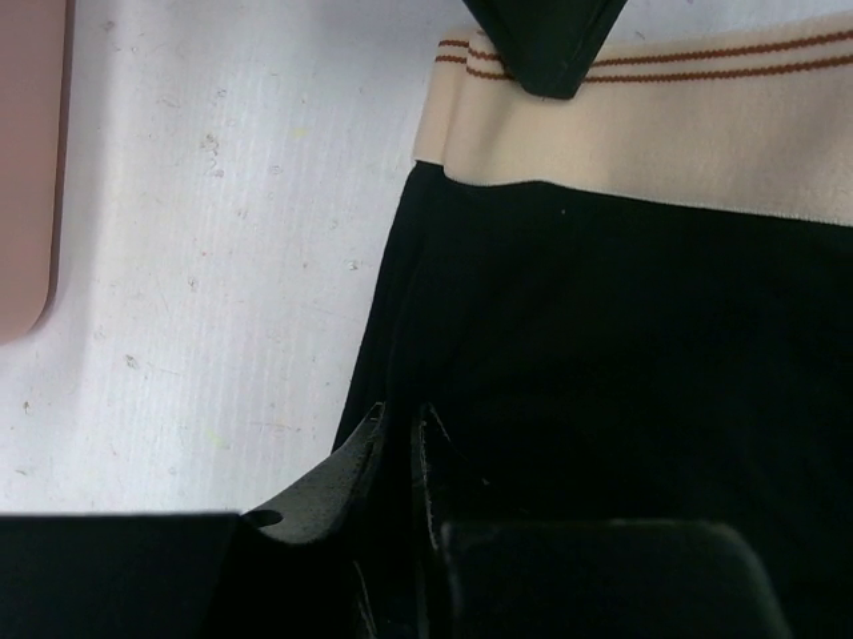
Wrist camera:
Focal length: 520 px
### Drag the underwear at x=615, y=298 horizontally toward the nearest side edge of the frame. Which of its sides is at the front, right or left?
right

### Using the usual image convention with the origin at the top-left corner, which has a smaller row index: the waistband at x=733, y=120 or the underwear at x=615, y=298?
the waistband

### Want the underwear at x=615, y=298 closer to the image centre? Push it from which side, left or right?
right

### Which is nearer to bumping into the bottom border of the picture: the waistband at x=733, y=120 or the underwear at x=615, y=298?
the underwear

